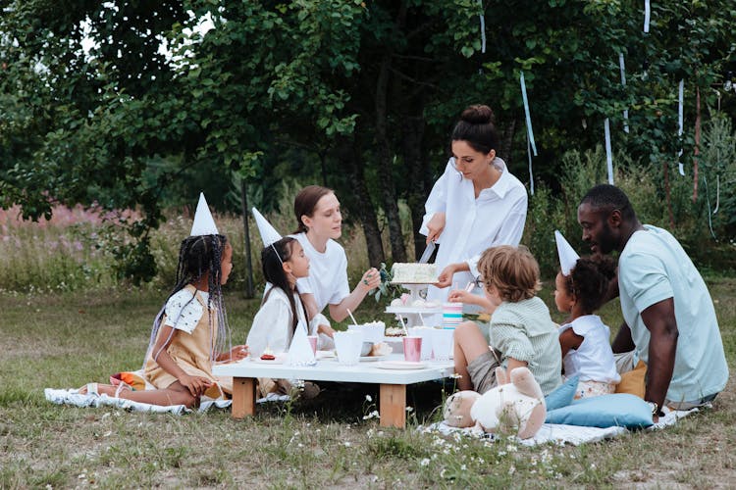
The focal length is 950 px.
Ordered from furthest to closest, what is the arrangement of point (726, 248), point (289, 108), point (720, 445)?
point (726, 248) → point (289, 108) → point (720, 445)

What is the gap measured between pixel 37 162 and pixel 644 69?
276 inches

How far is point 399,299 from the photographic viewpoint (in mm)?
5641

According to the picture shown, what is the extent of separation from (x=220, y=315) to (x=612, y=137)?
599cm

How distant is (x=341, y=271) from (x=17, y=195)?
6219 mm

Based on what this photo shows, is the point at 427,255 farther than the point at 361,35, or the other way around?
the point at 361,35

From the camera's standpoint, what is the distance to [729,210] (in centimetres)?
1572

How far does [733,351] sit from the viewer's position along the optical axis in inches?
298

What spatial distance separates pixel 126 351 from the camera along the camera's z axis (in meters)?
8.30

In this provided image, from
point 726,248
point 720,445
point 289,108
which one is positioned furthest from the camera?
point 726,248

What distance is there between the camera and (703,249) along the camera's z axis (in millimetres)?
15219

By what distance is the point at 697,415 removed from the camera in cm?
501

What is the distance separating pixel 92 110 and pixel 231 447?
24.1 ft

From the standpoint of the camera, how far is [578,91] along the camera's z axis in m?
9.73

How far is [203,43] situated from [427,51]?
2331 mm

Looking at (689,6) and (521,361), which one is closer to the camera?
(521,361)

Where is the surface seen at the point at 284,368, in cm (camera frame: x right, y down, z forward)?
(-42, 62, 473)

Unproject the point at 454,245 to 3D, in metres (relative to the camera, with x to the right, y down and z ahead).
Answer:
(0.53, 0.00, 5.86)

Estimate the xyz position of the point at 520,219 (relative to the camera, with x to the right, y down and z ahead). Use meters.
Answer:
(0.91, -0.15, 5.68)

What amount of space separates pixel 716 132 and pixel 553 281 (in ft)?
11.1

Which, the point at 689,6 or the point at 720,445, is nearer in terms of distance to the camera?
the point at 720,445

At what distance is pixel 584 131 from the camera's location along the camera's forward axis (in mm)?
10977

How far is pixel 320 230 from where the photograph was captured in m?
5.88
